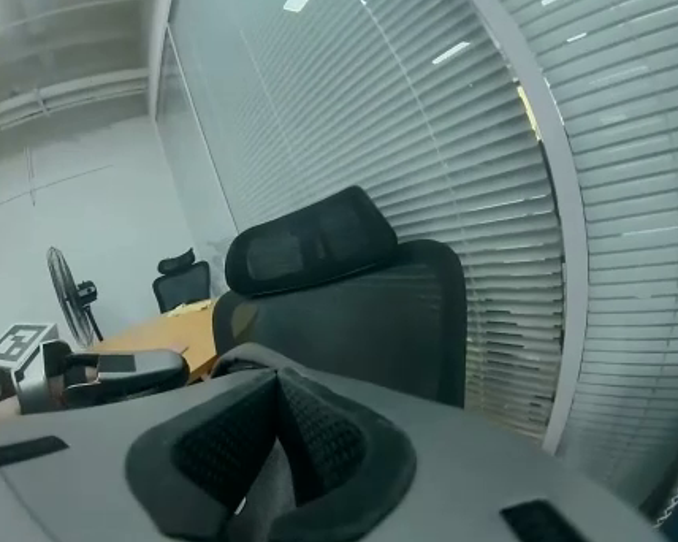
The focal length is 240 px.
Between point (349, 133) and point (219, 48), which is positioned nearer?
point (349, 133)

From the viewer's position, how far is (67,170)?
1099 mm

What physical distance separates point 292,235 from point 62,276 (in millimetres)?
1624

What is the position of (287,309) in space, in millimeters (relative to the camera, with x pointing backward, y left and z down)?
(-464, 100, 78)

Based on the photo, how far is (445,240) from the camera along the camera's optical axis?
0.430m

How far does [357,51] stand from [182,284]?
68.40 inches

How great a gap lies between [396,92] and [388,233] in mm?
250

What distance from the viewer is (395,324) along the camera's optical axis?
0.389 meters

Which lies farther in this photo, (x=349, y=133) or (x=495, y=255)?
(x=349, y=133)

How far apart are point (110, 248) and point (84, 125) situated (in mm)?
1216

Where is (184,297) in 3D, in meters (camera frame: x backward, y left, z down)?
(-1.504, 1.107, 0.213)

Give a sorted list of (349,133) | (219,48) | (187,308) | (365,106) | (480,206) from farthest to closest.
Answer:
1. (187,308)
2. (219,48)
3. (349,133)
4. (365,106)
5. (480,206)

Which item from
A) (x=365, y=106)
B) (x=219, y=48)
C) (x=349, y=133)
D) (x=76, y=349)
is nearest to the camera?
(x=365, y=106)

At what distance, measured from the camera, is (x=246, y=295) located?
1.636ft

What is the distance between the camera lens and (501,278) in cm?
38.7

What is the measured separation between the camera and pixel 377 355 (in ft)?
1.265

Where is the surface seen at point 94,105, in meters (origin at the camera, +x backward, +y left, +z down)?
(-1.159, 2.178, -1.529)

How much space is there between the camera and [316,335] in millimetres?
431

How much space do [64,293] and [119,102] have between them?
6.080 feet

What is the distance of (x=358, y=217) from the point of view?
0.410 meters

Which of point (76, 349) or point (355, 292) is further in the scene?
point (76, 349)

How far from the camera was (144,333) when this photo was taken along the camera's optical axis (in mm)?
824

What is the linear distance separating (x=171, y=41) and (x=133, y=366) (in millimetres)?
1572
